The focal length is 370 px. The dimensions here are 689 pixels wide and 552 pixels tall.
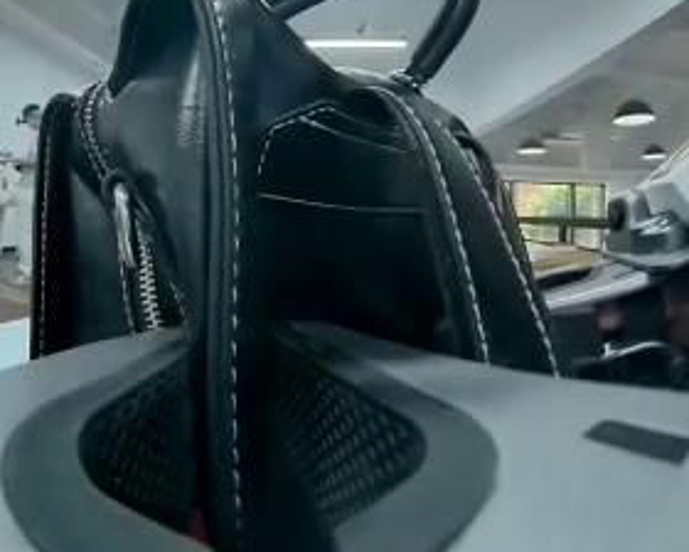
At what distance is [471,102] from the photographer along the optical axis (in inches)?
215.20

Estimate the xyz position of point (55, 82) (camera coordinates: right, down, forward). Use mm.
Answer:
(-3704, -2296, 3368)

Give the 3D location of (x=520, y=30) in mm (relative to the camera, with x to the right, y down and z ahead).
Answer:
(2476, -2899, 4104)

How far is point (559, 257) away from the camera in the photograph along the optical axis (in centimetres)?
245.8

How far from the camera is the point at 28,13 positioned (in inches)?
88.85

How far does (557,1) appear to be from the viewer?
3387 mm

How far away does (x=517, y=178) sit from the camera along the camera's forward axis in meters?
6.547

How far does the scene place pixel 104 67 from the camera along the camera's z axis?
3.972m

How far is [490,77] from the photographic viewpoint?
4943mm

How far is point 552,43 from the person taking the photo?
11.986 feet

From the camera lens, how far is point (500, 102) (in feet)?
15.898

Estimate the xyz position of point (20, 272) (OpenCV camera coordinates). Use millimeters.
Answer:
(-3083, 205, 2864)
